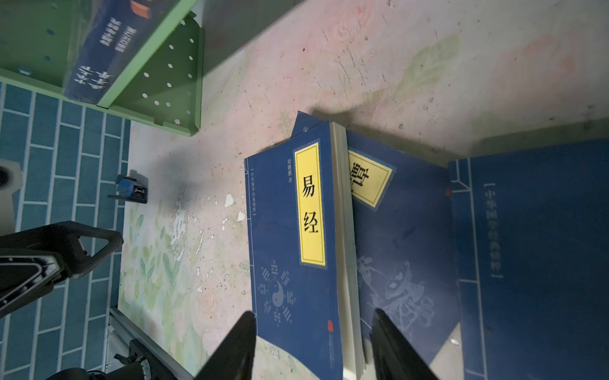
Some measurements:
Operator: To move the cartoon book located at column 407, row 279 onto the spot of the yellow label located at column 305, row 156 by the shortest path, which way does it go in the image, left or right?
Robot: left
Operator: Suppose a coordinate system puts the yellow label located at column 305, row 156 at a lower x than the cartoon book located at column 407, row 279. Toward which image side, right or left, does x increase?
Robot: right
